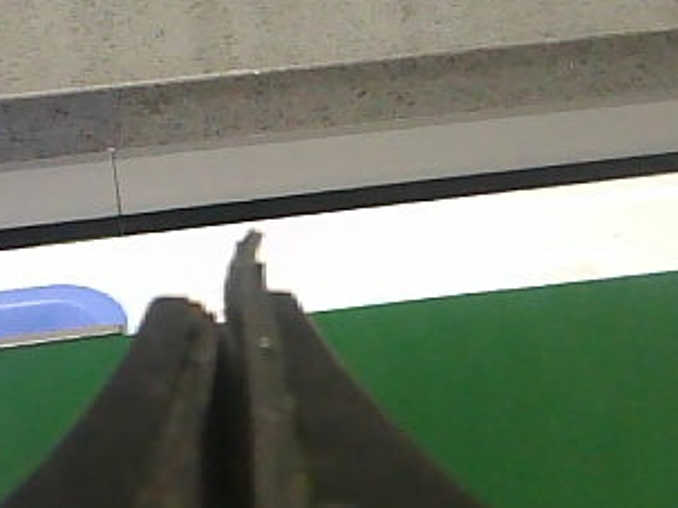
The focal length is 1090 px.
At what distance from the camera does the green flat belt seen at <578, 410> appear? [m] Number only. 0.402
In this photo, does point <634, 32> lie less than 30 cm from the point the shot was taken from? No
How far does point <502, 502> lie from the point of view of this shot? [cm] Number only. 37.0
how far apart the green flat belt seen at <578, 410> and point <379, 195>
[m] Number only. 0.256
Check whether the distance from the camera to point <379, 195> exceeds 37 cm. Yes
